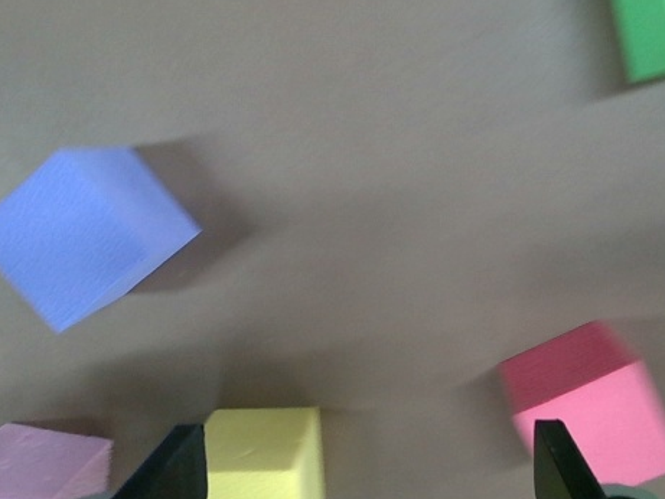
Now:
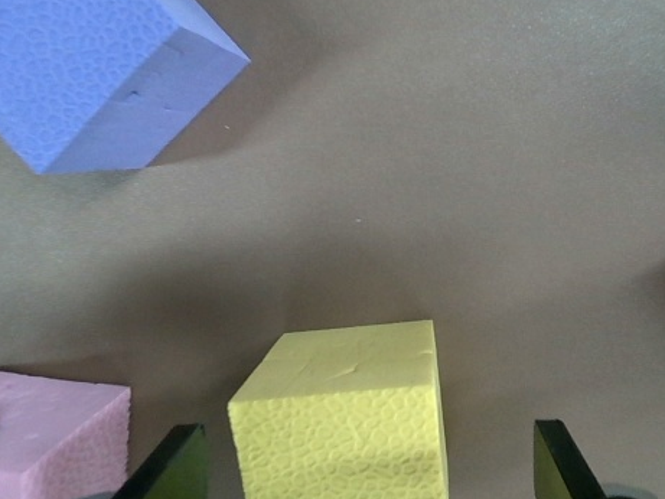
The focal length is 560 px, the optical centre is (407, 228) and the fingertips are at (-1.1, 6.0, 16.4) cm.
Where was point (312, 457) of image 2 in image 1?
out of view
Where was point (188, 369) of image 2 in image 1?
[152, 428]
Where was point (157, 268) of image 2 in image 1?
[131, 363]
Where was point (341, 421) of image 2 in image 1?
[239, 488]
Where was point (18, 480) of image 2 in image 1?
out of view
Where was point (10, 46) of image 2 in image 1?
[43, 261]
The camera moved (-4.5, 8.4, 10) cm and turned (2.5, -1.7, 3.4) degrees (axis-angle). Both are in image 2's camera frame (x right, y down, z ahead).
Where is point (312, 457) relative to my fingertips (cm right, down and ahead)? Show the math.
Match in image 1: out of view, so can't triangulate
Depth by eye ~ 16.1 cm
Right of the camera = (x - centre x) * depth / focal length = (312 - 407) * 16.1 / 560 = -2.7 cm
Down from the camera = (y - centre y) * depth / focal length = (457 - 228) * 16.1 / 560 = 6.6 cm
Offset = (right, down, depth) - fingertips = (-2.7, 6.6, 16.1) - (-1.1, 6.0, 16.4) = (-1.6, 0.6, -0.3) cm
Between the fingers? yes
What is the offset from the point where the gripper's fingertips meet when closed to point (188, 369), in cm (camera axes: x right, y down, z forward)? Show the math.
Match in image 1: (152, 428)
Lens distortion: small
With the camera's turn undone = (152, 428) rotated by (-2.5, 1.7, -3.4) degrees = (181, 468)
Disparity in y = 468 - 369 = 99 px
Pixels from centre = 468 - 228 = 240 px
Depth = (focal length * move down - pixels from centre * move ahead) / disparity = (560 * 8.4 - 240 * 10) / 99 = (4704 - 2400) / 99 = 2304 / 99 = 23.3 cm
Right of the camera = (x - centre x) * depth / focal length = (188 - 407) * 23.3 / 560 = -9.1 cm
Down from the camera = (y - centre y) * depth / focal length = (369 - 228) * 23.3 / 560 = 5.9 cm
Offset = (right, down, depth) - fingertips = (-9.1, 5.9, 23.3) - (-1.1, 6.0, 16.4) = (-8.0, -0.1, 6.9) cm
Between the fingers? no
